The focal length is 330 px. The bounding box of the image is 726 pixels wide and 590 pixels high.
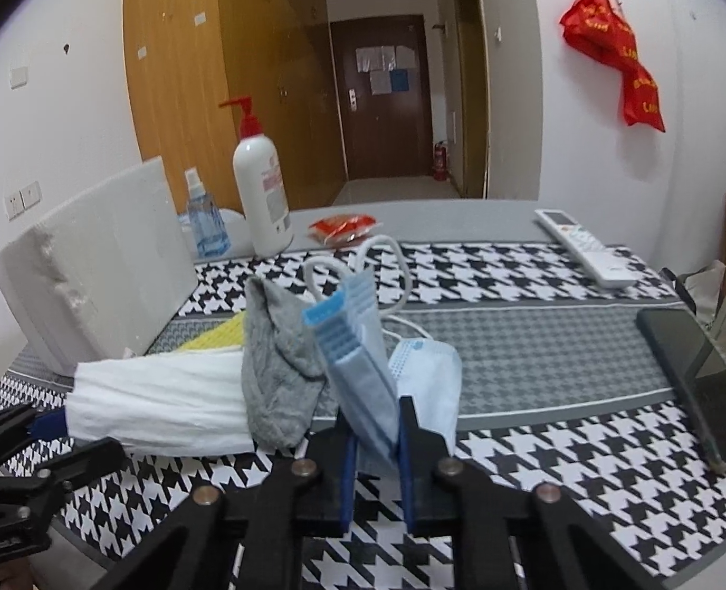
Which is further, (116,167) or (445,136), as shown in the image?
(445,136)

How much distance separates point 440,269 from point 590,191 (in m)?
1.229

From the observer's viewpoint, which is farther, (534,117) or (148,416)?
(534,117)

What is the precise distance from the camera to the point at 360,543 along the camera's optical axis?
0.116m

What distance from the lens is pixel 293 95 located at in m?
1.892

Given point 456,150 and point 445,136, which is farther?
point 445,136

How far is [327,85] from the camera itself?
280.9cm

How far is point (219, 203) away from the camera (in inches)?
55.74

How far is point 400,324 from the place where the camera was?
0.246m

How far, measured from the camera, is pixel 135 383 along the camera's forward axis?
0.501ft

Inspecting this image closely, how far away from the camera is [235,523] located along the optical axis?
0.191ft

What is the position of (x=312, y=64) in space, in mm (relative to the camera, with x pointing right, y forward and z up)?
(-454, 2273, 2023)

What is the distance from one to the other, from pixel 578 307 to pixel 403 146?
12.012 ft

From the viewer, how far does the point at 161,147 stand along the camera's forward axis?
1.255m

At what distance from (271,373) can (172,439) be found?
0.073m

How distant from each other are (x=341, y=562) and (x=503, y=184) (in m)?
1.825

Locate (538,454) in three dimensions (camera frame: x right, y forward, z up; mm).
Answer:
(94, 140, -84)

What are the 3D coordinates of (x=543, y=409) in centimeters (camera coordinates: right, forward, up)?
(10.8, 16.3, -6.7)

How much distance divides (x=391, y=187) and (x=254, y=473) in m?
3.407

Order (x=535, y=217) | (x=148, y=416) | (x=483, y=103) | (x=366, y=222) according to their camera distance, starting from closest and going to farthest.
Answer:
1. (x=148, y=416)
2. (x=366, y=222)
3. (x=535, y=217)
4. (x=483, y=103)

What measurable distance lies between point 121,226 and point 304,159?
2183 millimetres

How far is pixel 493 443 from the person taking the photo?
0.152 meters

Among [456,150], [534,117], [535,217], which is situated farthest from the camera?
[456,150]
